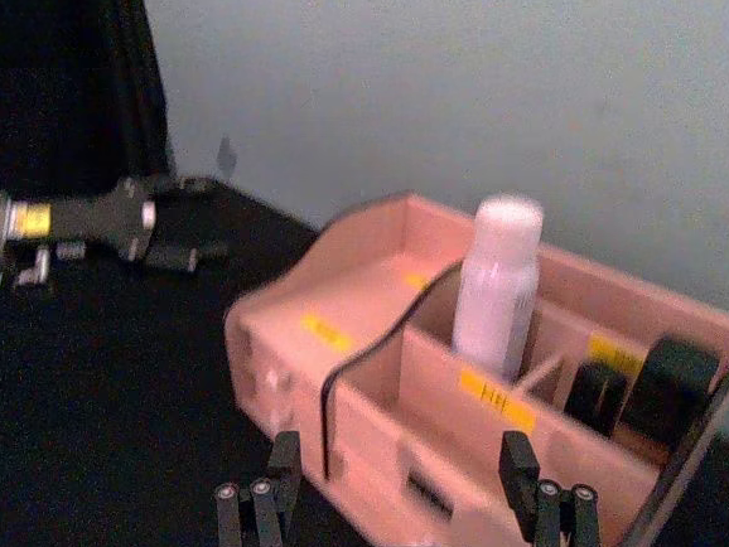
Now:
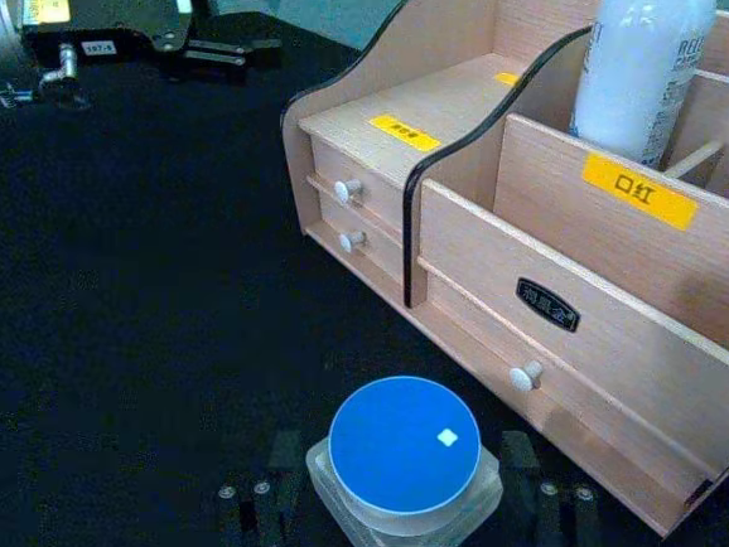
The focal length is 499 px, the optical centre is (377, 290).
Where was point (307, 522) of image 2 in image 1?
out of view
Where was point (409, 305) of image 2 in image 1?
[327, 477]
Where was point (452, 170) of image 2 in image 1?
[360, 373]
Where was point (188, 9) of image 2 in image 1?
[151, 221]
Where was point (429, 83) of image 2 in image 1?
[350, 282]
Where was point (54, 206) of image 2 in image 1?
[2, 372]
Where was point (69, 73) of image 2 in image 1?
[43, 274]
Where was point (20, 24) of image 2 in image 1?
[5, 235]
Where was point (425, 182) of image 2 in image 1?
[339, 382]
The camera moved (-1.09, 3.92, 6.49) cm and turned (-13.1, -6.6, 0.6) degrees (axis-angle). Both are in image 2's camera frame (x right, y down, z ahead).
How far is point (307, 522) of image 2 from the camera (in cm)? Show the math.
Match in image 1: out of view, so can't triangulate
Estimated depth ≈ 20.9 cm
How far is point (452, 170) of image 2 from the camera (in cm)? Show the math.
Match in image 1: (360, 373)
Lens distortion: small
Corrected for the turn = (360, 373) rotated by (13.1, 6.6, -0.6) degrees = (418, 258)
Parallax in y = 258 - 170 = 88 px
Pixels from centre = 258 - 290 = -32 px
Depth = (focal length · move down - pixels from centre · move ahead) / parallax = (499 · 3.92 - (-32) · 6.49) / 88 = (1956.08 - (-207.68)) / 88 = 2163.76 / 88 = 24.6 cm
